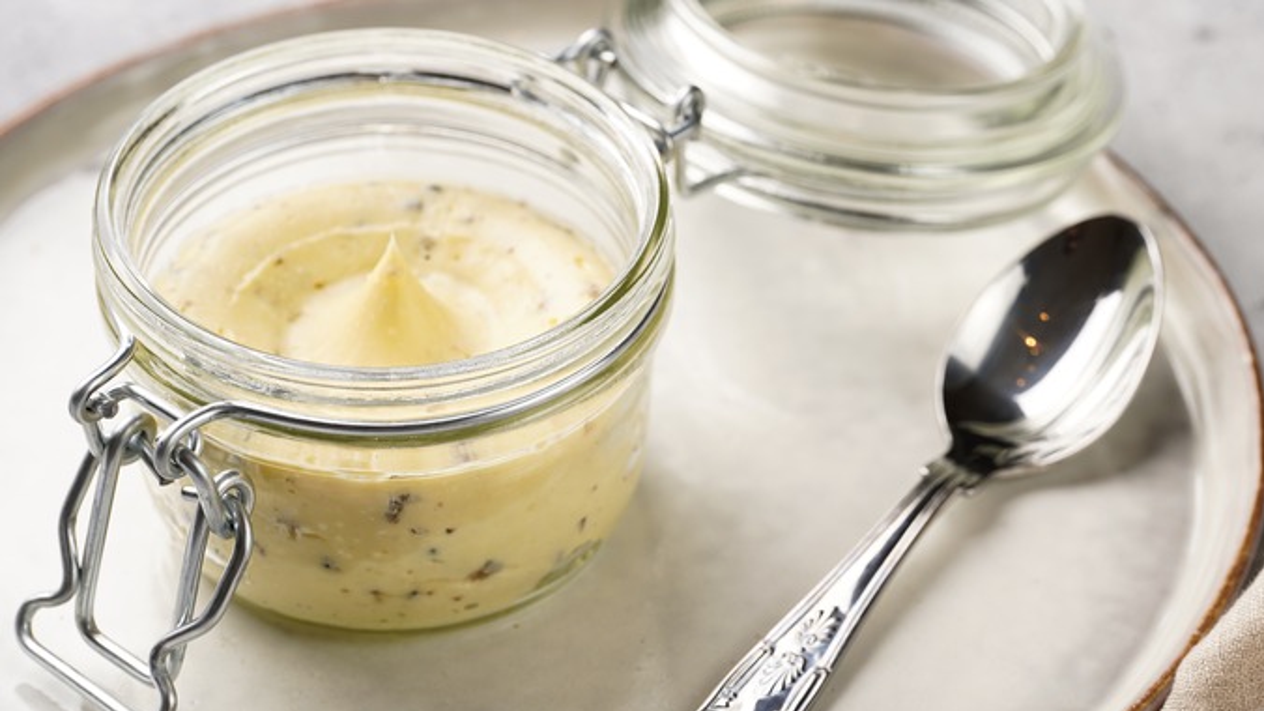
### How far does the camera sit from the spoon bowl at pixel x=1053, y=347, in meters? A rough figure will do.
0.42

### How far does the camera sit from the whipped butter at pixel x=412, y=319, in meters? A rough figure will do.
0.36

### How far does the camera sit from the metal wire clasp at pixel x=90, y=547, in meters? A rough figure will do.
0.34

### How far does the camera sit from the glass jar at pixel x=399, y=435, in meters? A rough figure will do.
0.34

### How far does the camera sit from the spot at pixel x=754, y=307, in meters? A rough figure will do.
0.44

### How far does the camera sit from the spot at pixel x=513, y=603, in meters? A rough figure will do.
0.38

